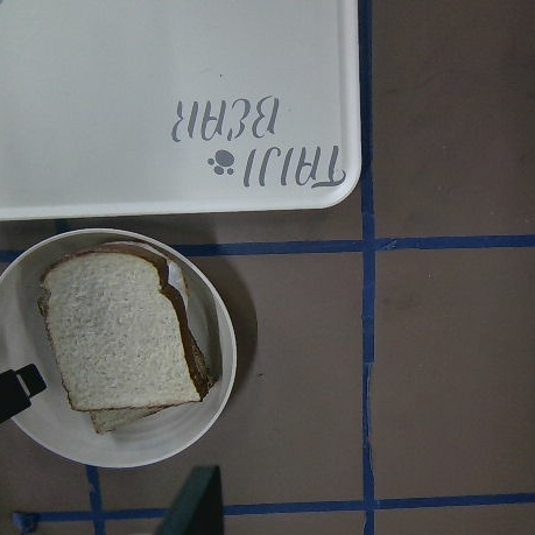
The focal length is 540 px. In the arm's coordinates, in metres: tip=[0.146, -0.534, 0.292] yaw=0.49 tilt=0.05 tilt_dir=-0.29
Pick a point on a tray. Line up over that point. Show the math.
Tray: at (111, 107)
Going straight down, the gripper lands at: (345, 297)
Error right in the picture ≈ -0.178 m
Error up in the picture ≈ 0.154 m
Picture right, in the arm's axes = (cos(yaw), sin(yaw)) = (cos(0.49), sin(0.49)) = (0.882, 0.471)
Picture up, in the arm's axes = (-sin(yaw), cos(yaw)) = (-0.471, 0.882)
Move = error right × picture right + error up × picture up = -0.178 × (0.882, 0.471) + 0.154 × (-0.471, 0.882) = (-0.230, 0.052) m
Goal = tip + move = (0.146, -0.534) + (-0.230, 0.052) = (-0.084, -0.482) m
Length of the move = √((-0.230)² + 0.052²) = 0.236 m
Lined up to begin with (within 0.02 m)? 0.236 ≥ 0.02, so no
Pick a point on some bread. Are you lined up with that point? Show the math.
Bread: at (132, 361)
Going straight down, the gripper lands at: (345, 297)
Error right in the picture ≈ -0.172 m
Error up in the picture ≈ -0.043 m
Picture right, in the arm's axes = (cos(yaw), sin(yaw)) = (cos(0.49), sin(0.49)) = (0.882, 0.471)
Picture up, in the arm's axes = (-sin(yaw), cos(yaw)) = (-0.471, 0.882)
Move = error right × picture right + error up × picture up = -0.172 × (0.882, 0.471) + (-0.043) × (-0.471, 0.882) = (-0.131, -0.119) m
Goal = tip + move = (0.146, -0.534) + (-0.131, -0.119) = (0.015, -0.653) m
Length of the move = √((-0.131)² + (-0.119)²) = 0.177 m
Lined up (within 0.02 m)? 0.177 ≥ 0.02, so no
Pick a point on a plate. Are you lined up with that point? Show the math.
Plate: at (15, 343)
Going straight down, the gripper lands at: (345, 297)
Error right in the picture ≈ -0.272 m
Error up in the picture ≈ -0.030 m
Picture right, in the arm's axes = (cos(yaw), sin(yaw)) = (cos(0.49), sin(0.49)) = (0.882, 0.471)
Picture up, in the arm's axes = (-sin(yaw), cos(yaw)) = (-0.471, 0.882)
Move = error right × picture right + error up × picture up = -0.272 × (0.882, 0.471) + (-0.030) × (-0.471, 0.882) = (-0.226, -0.155) m
Goal = tip + move = (0.146, -0.534) + (-0.226, -0.155) = (-0.080, -0.689) m
Length of the move = √((-0.226)² + (-0.155)²) = 0.274 m
Lined up (within 0.02 m)? 0.274 ≥ 0.02, so no
